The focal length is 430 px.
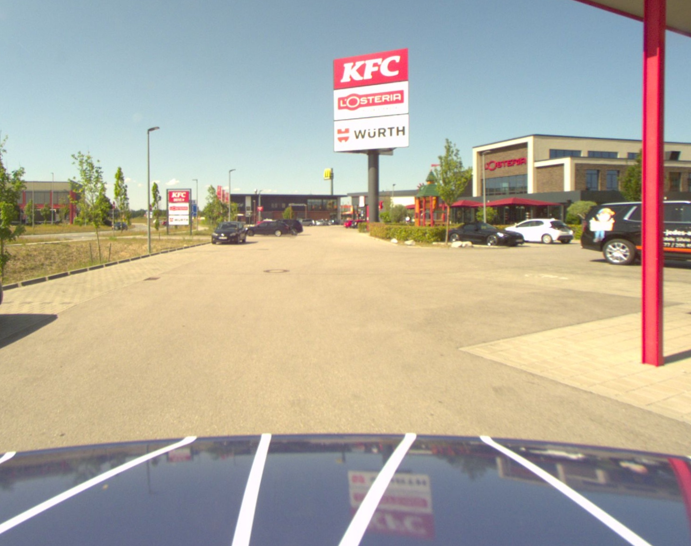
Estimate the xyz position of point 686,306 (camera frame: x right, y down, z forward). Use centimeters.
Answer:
(576, 49, 880)

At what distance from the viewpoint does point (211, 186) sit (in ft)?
152

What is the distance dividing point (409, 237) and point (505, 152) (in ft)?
78.5

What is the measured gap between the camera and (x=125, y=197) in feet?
130

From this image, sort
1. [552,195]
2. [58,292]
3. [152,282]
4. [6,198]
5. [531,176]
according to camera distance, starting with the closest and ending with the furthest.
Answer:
[58,292] → [152,282] → [6,198] → [552,195] → [531,176]

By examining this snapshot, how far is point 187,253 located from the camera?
66.4 ft

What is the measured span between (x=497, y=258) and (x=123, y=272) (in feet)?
45.7

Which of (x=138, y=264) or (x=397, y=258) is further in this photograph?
(x=397, y=258)

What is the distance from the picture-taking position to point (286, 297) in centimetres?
899

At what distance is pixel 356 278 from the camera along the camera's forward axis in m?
11.9

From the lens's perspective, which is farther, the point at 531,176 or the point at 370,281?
the point at 531,176

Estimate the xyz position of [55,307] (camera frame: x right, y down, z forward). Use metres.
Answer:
(-5.67, 0.71, 7.56)

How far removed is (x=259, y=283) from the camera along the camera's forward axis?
35.9 ft

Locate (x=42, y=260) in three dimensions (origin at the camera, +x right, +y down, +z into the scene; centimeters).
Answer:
(-1580, -50, 1981)

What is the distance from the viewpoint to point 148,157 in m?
18.2

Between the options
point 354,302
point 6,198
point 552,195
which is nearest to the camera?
point 354,302

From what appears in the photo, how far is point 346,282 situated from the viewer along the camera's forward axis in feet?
36.3

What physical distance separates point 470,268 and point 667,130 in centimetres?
962

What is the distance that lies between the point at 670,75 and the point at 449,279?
779cm

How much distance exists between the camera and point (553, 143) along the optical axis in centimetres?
4439

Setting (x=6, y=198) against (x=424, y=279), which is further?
(x=6, y=198)

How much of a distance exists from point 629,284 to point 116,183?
1655 inches

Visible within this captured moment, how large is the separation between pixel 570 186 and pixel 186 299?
133ft
